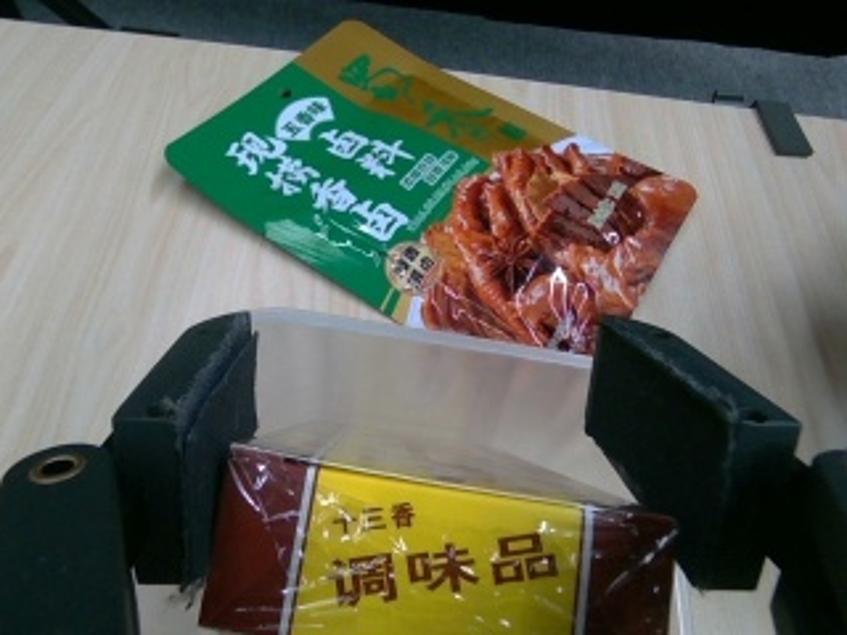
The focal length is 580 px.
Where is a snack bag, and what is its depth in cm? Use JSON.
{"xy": [480, 220], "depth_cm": 27.5}
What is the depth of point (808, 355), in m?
0.26
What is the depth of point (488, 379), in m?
0.16
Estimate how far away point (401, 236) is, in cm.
26.8
